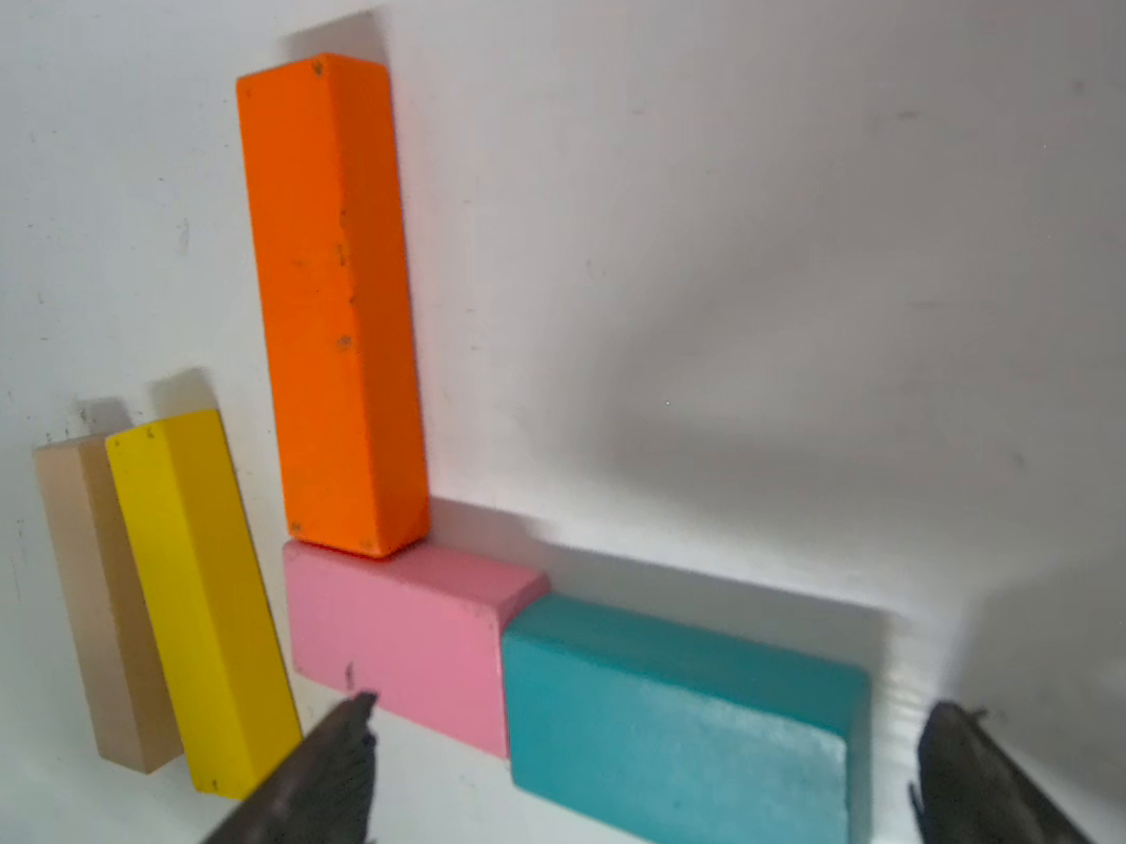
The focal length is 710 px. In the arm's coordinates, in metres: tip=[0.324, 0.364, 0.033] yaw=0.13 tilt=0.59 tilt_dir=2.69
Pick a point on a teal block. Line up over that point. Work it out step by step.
Teal block: at (681, 738)
Where the gripper would land: (691, 708)
Gap right in the picture ≈ -0.002 m
Gap up in the picture ≈ -0.006 m
Picture right, in the arm's axes = (cos(yaw), sin(yaw)) = (cos(0.13), sin(0.13)) = (0.992, 0.130)
Picture up, in the arm's axes = (-sin(yaw), cos(yaw)) = (-0.130, 0.992)
Move = gap right × picture right + gap up × picture up = -0.002 × (0.992, 0.130) + (-0.006) × (-0.130, 0.992) = (-0.001, -0.006) m
New position = tip + move = (0.324, 0.364) + (-0.001, -0.006) = (0.323, 0.358) m
Distance to move = √((-0.001)² + (-0.006)²) = 0.006 m
Lined up before moving (within 0.02 m)? 0.006 < 0.02, so yes
